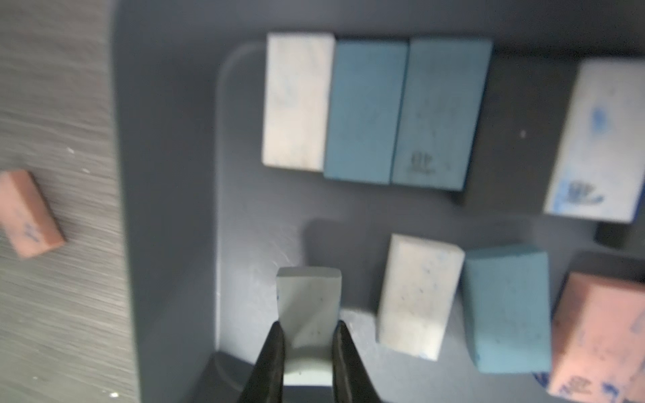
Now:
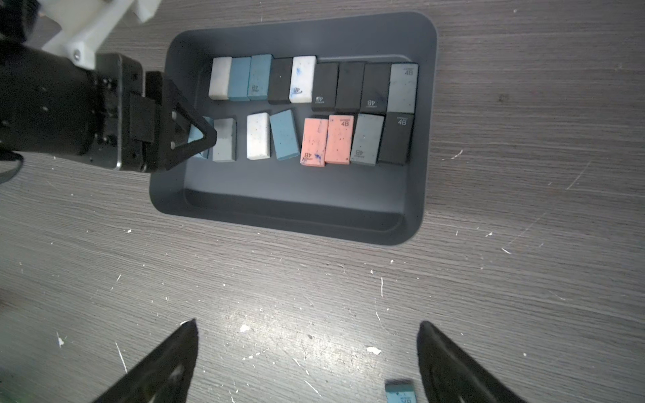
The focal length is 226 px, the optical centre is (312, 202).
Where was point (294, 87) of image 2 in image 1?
[574, 179]
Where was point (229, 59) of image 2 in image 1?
[325, 45]
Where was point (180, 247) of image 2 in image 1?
out of view
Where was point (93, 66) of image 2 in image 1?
moved
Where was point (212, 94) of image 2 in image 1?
[274, 161]
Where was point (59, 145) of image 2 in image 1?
moved
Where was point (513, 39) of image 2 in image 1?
out of view
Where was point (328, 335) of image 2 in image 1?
out of view
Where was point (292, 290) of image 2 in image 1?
out of view
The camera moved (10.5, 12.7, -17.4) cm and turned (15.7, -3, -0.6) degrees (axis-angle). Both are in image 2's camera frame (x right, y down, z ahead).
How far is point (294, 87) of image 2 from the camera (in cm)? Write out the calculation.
In image 1: (574, 179)
Lens distortion: small, but non-square pixels can throw off triangulation
Depth ≈ 24.0 cm
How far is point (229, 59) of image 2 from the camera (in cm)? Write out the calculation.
In image 1: (325, 45)
Lens distortion: small, but non-square pixels can throw off triangulation
Depth ≈ 25.9 cm
